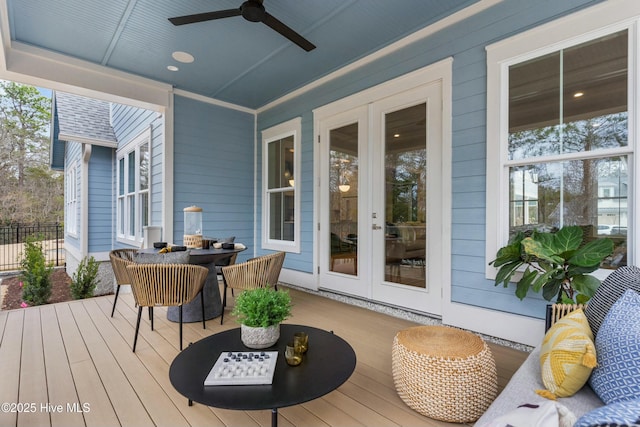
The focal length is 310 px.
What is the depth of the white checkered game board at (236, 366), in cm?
154.0
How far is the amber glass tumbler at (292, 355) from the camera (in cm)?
166.3
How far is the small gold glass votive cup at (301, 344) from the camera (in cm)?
179.3
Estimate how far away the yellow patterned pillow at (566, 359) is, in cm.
125.2
